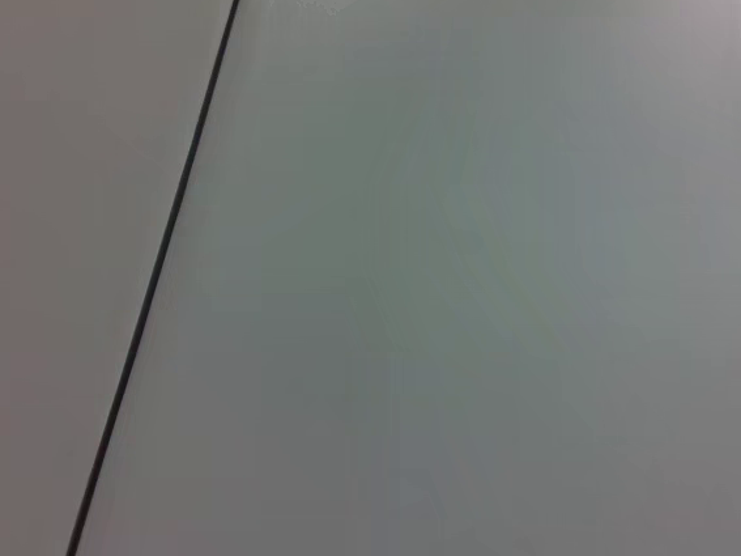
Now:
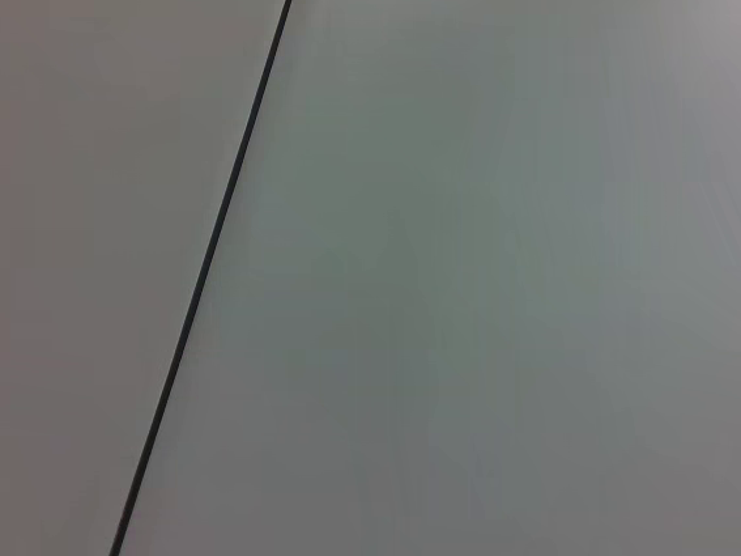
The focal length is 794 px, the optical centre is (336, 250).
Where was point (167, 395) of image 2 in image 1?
[112, 430]
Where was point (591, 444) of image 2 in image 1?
[552, 464]
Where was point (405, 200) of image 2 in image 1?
[359, 218]
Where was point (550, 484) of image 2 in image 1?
[512, 509]
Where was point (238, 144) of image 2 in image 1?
[184, 163]
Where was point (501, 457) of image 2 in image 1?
[461, 482]
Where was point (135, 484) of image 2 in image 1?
[78, 526]
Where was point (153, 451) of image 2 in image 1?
[97, 491]
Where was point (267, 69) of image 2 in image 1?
[213, 85]
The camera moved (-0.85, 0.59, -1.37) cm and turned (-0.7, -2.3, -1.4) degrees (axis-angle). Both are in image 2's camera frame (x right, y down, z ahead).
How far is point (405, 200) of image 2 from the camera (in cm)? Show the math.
Match in image 1: (359, 218)
Lens distortion: small
With the camera's turn undone = (359, 218) rotated by (0.7, 2.3, 1.4) degrees = (392, 209)
Disparity in x = 392 − 405 = -13 px
Pixels from centre = 392 − 336 = 56 px
Depth = (focal length × move right − pixels from centre × move ahead) / disparity = (794 × (-0.85) − 56 × (-1.37)) / (-13) = (-674.9 − (-76.72)) / (-13) = -598.18 / (-13) = 46.0 cm
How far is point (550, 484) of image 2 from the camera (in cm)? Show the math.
Match in image 1: (512, 509)
Lens distortion: small
With the camera's turn undone = (512, 509) rotated by (0.7, 2.3, 1.4) degrees = (539, 505)
Disparity in y = 505 − 484 = 21 px
Pixels from centre = 505 − 250 = 255 px
Depth = (focal length × move down − pixels from centre × move ahead) / disparity = (794 × 0.59 − 255 × (-1.37)) / 21 = (468.46 − (-349.35)) / 21 = 817.81 / 21 = 38.9 cm
